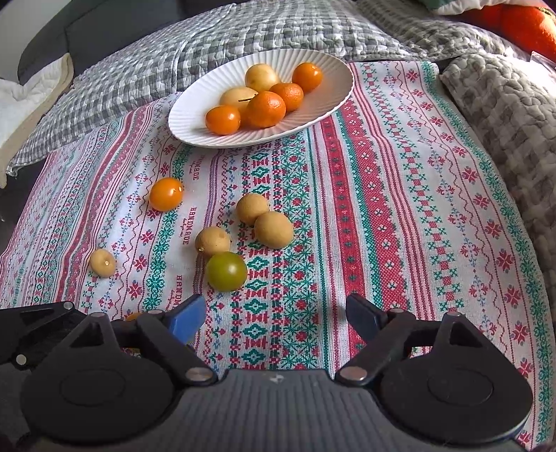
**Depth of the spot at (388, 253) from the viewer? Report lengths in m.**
0.170 m

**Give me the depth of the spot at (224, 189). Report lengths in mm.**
239 mm

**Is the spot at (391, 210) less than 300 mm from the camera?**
Yes

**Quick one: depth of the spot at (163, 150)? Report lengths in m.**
0.283 m

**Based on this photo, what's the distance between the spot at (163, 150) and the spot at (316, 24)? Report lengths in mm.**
300 mm

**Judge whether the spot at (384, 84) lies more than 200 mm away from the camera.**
Yes

